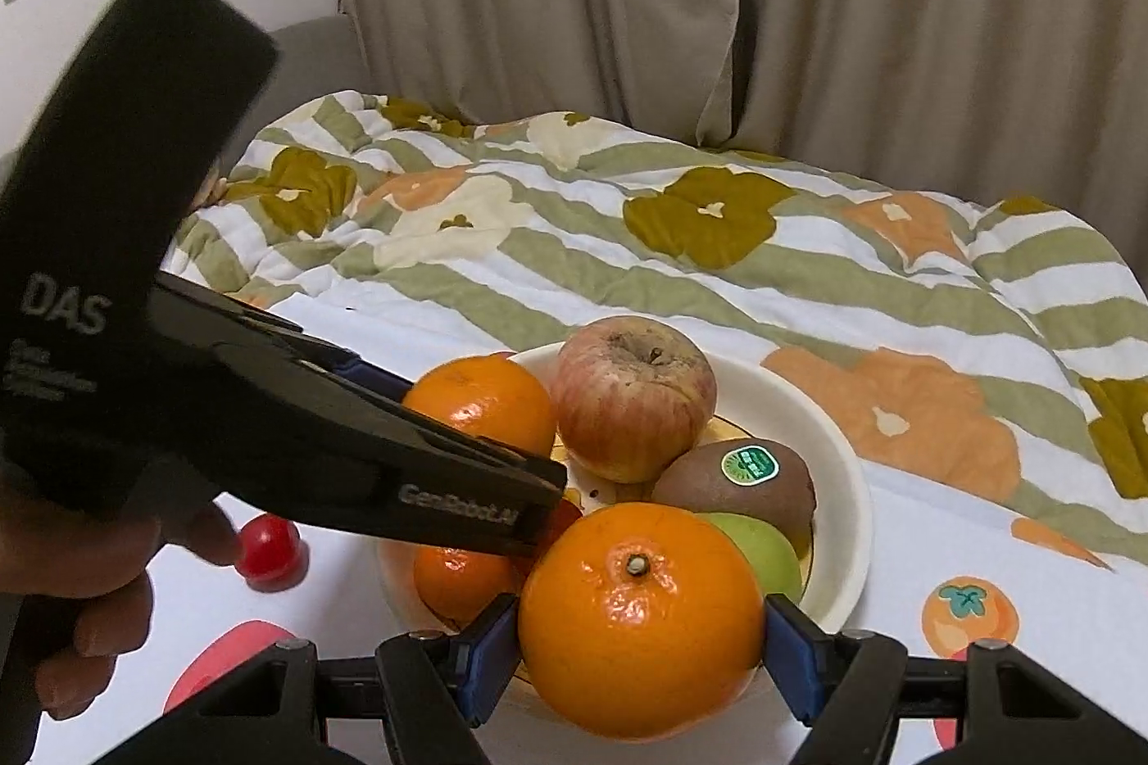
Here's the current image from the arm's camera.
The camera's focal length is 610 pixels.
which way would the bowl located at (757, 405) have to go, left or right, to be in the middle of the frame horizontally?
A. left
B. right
A
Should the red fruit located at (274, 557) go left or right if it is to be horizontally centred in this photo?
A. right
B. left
A
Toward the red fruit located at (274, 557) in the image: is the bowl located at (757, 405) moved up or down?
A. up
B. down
B
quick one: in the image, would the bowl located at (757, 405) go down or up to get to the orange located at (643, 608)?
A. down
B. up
A
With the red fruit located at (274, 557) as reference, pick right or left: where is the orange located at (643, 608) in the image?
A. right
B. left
A
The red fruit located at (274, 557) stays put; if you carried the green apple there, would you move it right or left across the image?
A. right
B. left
B
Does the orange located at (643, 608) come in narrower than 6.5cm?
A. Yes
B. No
A
